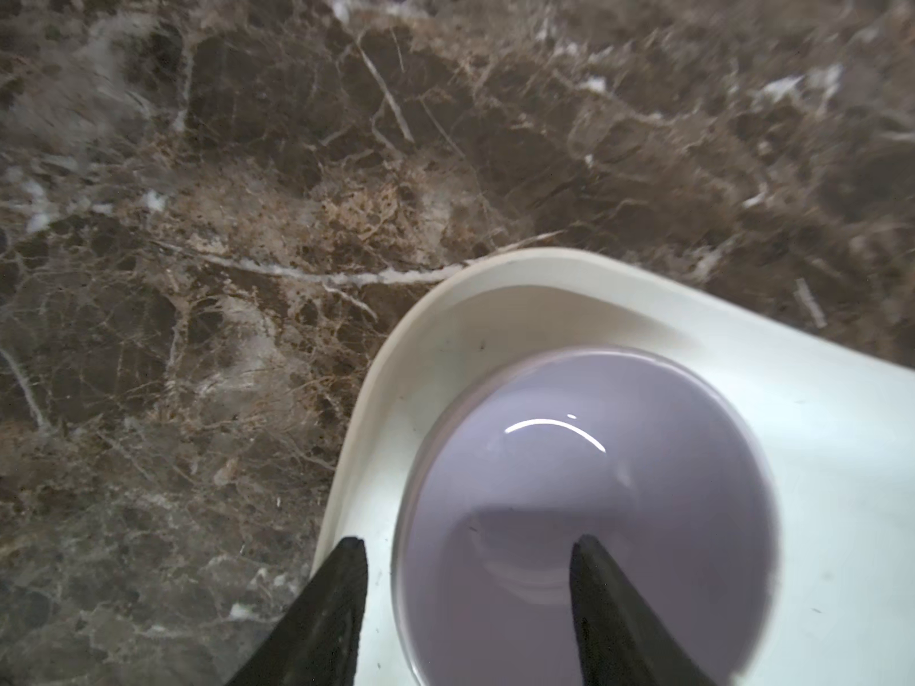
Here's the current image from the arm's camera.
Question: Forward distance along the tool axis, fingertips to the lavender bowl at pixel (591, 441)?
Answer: 51 mm forward.

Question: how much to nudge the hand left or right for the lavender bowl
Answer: Estimate: 48 mm to the right.

